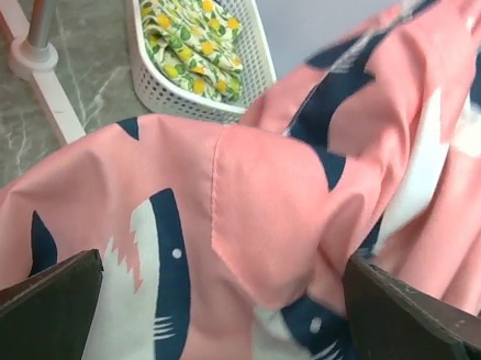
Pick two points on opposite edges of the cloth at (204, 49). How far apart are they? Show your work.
Actual span ≈ 18.4 cm
Edges: (141, 3), (241, 76)
Apparent span = sqrt((241 - 141)^2 + (76 - 3)^2) = 124 px
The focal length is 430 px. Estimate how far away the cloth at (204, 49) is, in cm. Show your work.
Distance = focal length * actual span / apparent span = 430 * 18.4 / 124 = 63.8 cm
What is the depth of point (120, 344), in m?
0.148
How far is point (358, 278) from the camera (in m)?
0.131
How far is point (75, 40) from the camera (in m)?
0.626
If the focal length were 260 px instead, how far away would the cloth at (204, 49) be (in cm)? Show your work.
Distance = focal length * actual span / apparent span = 260 * 18.4 / 124 = 38.6 cm
